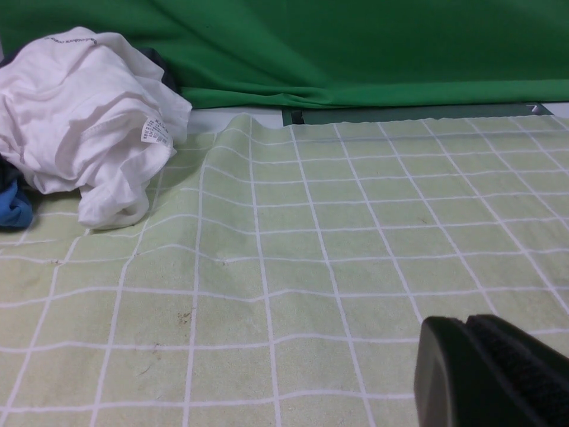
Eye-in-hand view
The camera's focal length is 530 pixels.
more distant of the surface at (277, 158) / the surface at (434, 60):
surface at (434, 60)
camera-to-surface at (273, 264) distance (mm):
375
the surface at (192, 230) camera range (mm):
385
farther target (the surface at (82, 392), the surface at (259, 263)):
surface at (259, 263)
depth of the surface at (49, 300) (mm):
338
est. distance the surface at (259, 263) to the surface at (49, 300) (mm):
141
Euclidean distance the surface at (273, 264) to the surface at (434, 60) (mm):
381
